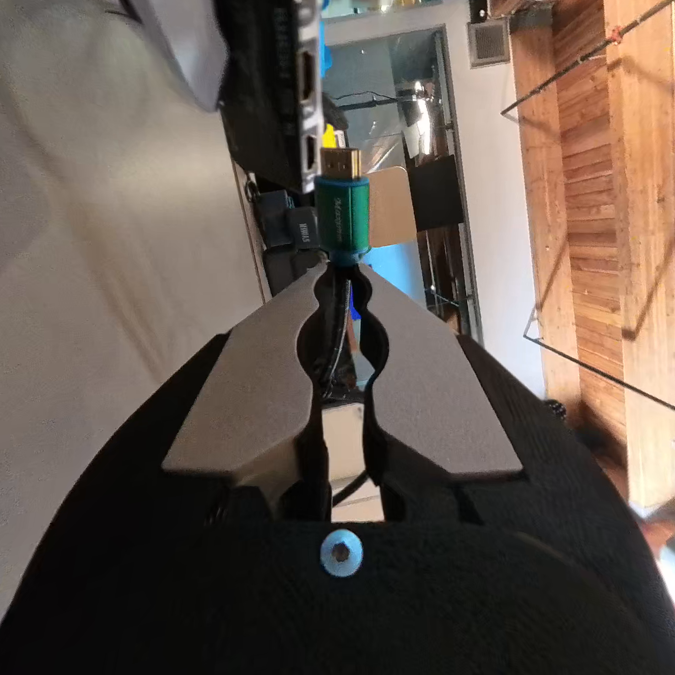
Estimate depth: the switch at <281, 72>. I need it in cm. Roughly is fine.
10
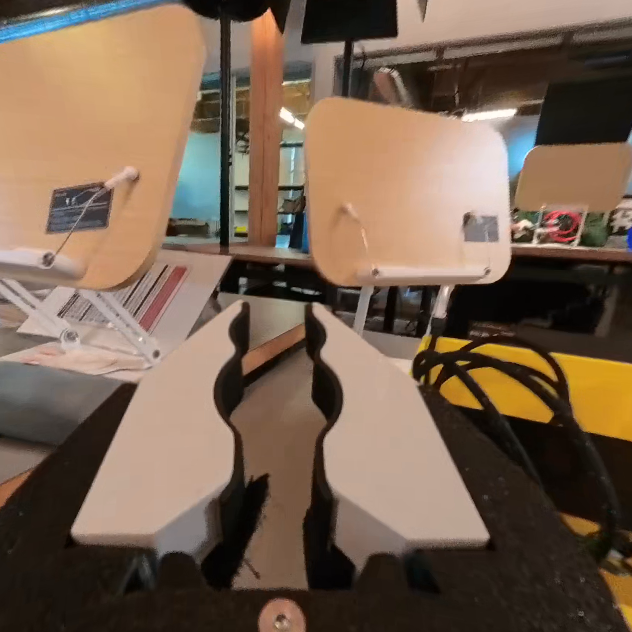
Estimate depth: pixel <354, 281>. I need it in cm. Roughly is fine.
53
